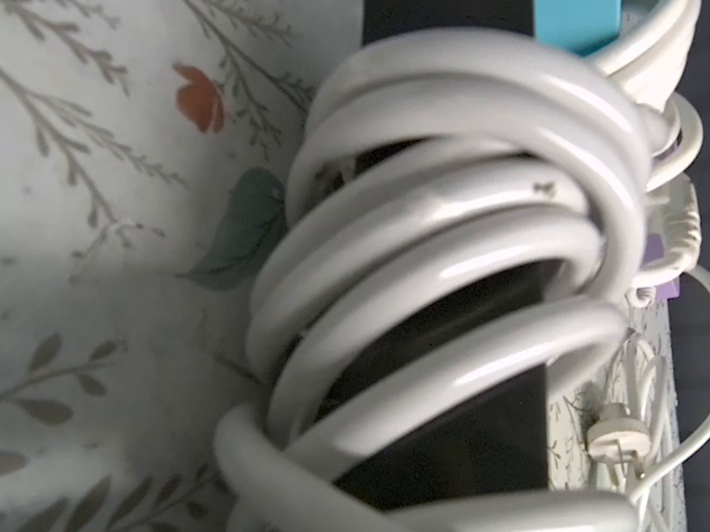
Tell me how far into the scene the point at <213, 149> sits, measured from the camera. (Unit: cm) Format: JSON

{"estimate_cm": 11.4}

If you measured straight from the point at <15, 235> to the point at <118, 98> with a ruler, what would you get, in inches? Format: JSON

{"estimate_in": 1.1}

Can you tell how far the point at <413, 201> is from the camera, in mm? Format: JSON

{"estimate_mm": 71}

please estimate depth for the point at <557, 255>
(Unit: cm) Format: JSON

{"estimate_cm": 7.6}

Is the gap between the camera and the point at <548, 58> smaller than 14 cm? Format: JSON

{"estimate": true}

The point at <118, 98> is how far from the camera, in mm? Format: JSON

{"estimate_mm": 100}

